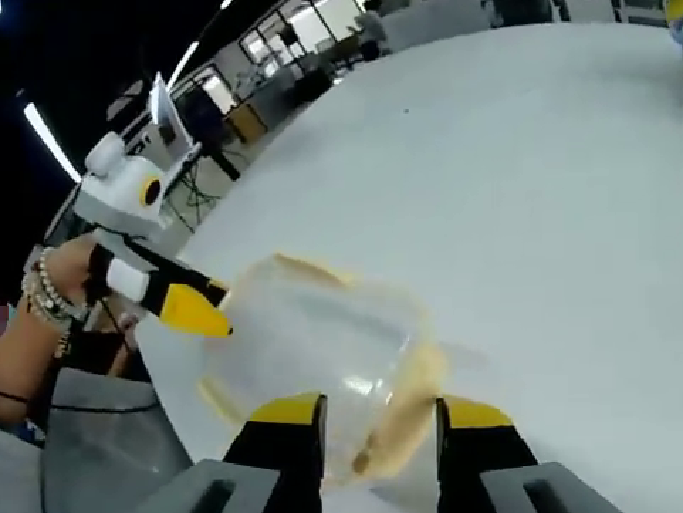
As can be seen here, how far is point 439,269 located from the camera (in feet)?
0.752

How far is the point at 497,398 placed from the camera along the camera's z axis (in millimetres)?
145

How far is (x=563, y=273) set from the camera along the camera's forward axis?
16.5 centimetres

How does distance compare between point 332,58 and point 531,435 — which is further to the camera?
point 332,58

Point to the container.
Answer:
[321,361]

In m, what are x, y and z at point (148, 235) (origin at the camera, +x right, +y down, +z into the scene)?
(-0.182, -0.021, 0.241)

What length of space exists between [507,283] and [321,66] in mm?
5203

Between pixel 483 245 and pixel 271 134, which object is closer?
pixel 483 245

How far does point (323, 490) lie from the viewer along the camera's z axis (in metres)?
0.162

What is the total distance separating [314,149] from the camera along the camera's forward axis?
572 mm

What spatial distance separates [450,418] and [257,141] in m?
5.070

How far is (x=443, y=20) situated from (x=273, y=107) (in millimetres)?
4194

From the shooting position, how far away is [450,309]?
20.2cm

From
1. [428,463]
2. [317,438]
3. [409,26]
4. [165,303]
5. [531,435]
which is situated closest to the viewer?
[317,438]

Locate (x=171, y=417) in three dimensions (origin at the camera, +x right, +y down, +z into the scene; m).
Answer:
(-0.232, 0.206, 0.310)

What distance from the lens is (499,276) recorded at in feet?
0.638

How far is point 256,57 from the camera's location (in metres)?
4.576

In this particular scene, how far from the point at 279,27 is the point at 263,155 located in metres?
5.288
